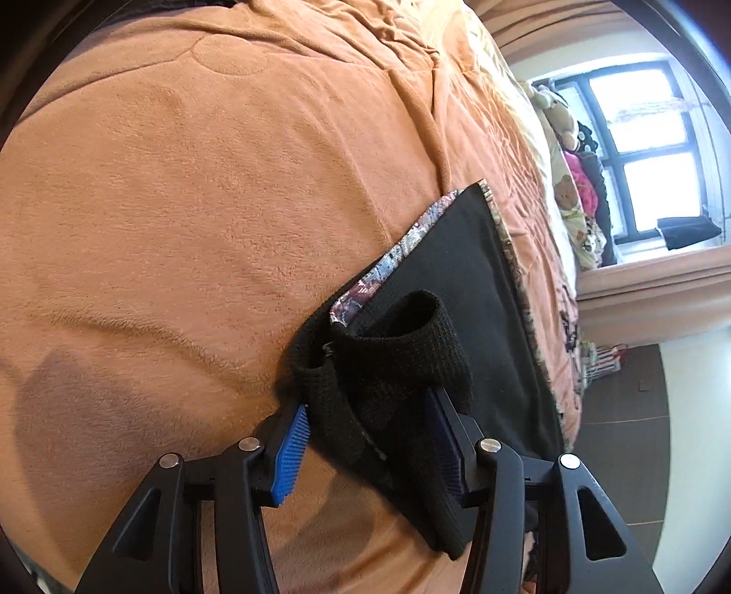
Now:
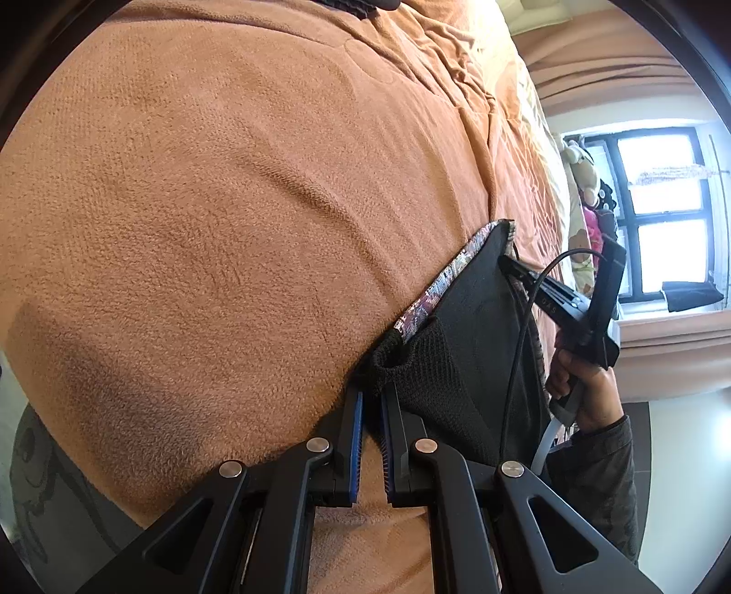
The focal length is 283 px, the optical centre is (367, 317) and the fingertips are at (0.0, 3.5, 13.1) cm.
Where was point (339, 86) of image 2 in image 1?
[164, 115]
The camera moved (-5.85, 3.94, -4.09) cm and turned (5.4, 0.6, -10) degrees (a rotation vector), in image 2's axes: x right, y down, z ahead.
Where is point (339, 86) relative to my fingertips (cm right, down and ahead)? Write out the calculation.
In image 1: (164, 115)
Lens distortion: too large to triangulate
Depth ≈ 12.5 cm
Right of the camera ≈ -1.7 cm
Down from the camera ≈ -13.6 cm
From the fingertips = (right, down, depth) − fingertips = (-1.7, -13.6, 12.5) − (0.0, 3.5, 13.1) = (-1.7, -17.1, -0.6) cm
Is that point where the fingertips would close? no
